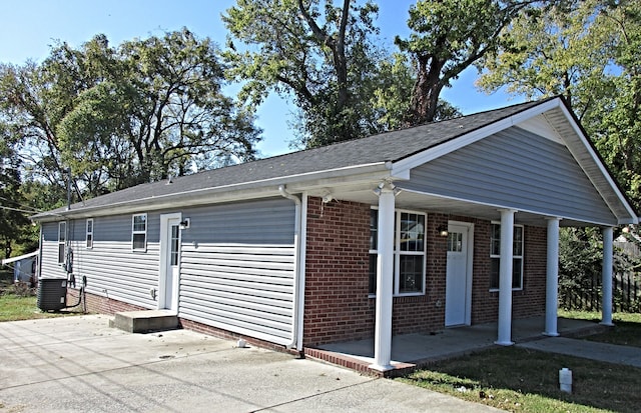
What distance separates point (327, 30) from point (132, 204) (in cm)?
1800

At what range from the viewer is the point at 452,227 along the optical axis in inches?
408

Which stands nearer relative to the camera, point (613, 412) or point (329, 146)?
point (613, 412)

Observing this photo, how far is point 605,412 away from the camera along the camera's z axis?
16.8ft

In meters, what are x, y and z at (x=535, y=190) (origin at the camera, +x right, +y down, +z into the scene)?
(4.01, -0.30, 9.19)

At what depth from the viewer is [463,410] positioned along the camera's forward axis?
16.6 ft

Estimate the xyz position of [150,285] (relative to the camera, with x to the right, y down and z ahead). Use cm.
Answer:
(-396, 185, 1150)

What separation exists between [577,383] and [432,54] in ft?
59.3

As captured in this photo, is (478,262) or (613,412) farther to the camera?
(478,262)

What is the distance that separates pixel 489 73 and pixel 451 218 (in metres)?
20.0

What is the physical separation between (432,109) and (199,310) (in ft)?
51.4

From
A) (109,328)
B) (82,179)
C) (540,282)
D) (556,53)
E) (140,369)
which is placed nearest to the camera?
(140,369)

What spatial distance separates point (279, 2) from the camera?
85.4 ft

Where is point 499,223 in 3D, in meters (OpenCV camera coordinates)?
(4.18, 0.40, 11.51)

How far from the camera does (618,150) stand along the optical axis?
64.1ft

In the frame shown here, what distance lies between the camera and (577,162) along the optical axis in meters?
10.5

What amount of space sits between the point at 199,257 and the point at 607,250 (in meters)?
9.46

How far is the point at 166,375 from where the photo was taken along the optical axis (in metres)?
6.37

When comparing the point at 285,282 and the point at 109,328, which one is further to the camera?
the point at 109,328

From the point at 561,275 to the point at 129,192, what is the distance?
14348mm

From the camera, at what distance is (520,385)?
20.0 feet

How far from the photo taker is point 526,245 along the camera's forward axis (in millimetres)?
12594

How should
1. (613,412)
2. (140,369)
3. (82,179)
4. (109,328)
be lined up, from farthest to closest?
1. (82,179)
2. (109,328)
3. (140,369)
4. (613,412)
